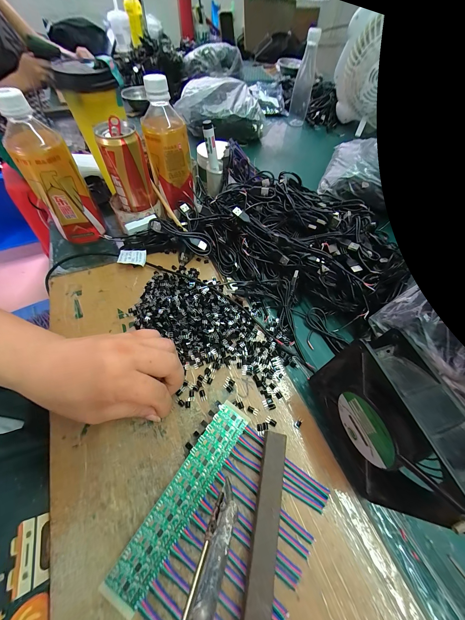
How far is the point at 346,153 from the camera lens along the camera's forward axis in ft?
1.523

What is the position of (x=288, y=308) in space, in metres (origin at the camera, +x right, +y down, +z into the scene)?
(0.078, -0.001, 0.308)

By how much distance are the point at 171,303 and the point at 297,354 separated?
0.182 meters

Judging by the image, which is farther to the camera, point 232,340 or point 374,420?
point 232,340

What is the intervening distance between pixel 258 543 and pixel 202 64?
1.101 meters

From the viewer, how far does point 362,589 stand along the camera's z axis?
17.8cm

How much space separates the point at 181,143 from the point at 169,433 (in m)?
0.401

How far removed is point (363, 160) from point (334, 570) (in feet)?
1.931

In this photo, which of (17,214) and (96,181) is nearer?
(96,181)

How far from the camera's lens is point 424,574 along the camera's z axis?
0.610 feet

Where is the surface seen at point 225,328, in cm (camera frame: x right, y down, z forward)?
(-0.9, 2.5, 29.3)

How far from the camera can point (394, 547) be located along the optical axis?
19.4cm

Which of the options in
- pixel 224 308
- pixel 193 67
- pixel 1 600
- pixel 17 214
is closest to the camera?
pixel 1 600

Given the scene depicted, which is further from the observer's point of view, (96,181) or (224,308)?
(96,181)

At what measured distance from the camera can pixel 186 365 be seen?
0.272 metres

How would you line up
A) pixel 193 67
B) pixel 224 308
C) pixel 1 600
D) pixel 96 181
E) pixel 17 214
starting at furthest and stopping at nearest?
1. pixel 17 214
2. pixel 193 67
3. pixel 96 181
4. pixel 224 308
5. pixel 1 600

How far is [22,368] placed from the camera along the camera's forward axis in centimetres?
18.4

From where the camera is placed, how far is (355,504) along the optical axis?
207 millimetres

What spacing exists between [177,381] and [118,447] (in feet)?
0.289

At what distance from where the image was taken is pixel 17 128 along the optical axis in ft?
0.887

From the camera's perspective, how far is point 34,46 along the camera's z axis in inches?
28.61

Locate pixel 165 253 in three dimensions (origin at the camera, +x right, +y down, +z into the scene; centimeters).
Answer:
(-11.4, -9.7, 38.0)

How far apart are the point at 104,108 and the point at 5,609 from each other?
1.720 feet
